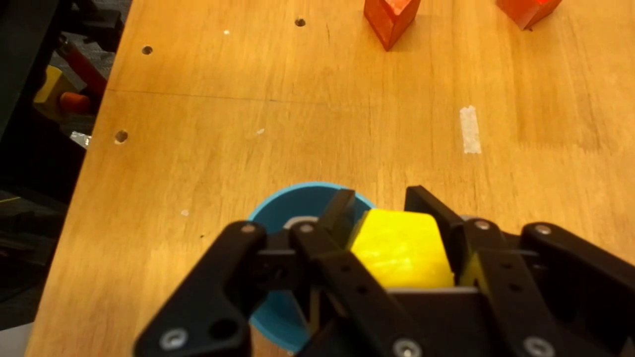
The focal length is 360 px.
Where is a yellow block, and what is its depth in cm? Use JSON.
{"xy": [398, 248], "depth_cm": 12.8}
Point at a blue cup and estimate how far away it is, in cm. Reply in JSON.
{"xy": [303, 200], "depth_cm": 18.9}
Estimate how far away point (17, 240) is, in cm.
86.0
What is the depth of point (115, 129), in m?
0.285
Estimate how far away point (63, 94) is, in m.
0.725
